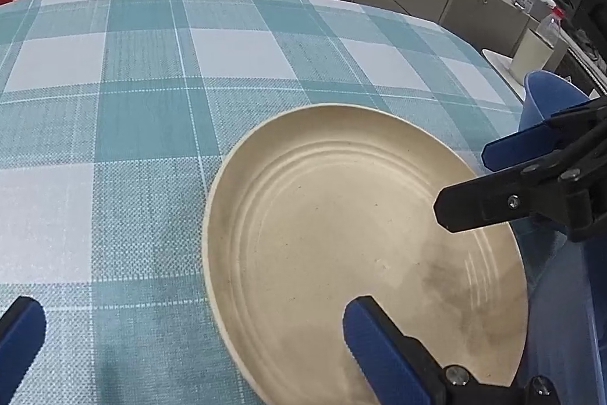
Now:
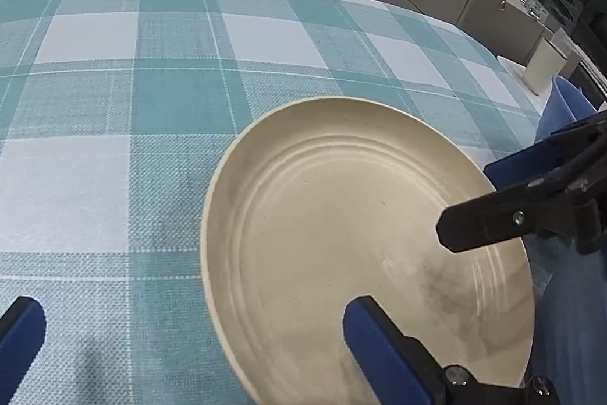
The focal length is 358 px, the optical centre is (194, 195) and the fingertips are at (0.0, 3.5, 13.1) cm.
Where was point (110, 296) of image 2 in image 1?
[74, 325]
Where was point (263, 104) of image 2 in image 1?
[228, 122]
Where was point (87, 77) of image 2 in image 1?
[53, 104]
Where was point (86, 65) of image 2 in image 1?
[54, 92]
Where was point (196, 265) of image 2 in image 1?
[162, 292]
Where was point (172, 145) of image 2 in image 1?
[135, 171]
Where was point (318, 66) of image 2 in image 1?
[288, 77]
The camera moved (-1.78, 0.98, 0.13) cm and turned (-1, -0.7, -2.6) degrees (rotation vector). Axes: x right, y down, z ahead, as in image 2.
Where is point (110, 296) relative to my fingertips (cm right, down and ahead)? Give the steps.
Same point in image 1: (74, 325)
Lens distortion: too large to triangulate
Estimated depth ~ 14.7 cm
Right of the camera ~ -3.6 cm
Down from the camera ~ 4.4 cm
From the fingertips = (right, down, depth) - fingertips = (-3.6, 4.4, 14.7) - (0.0, 3.5, 13.1) = (-3.6, 0.9, 1.6) cm
Between the fingers? maybe
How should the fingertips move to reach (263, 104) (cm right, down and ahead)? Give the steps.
Same point in image 1: (228, 122)
Lens distortion: too large to triangulate
Estimated depth ~ 22.5 cm
Right of the camera ~ 4.5 cm
Down from the camera ~ -5.9 cm
From the fingertips = (right, down, depth) - fingertips = (4.5, -5.9, 22.5) - (0.0, 3.5, 13.1) = (4.5, -9.4, 9.4) cm
Between the fingers? no
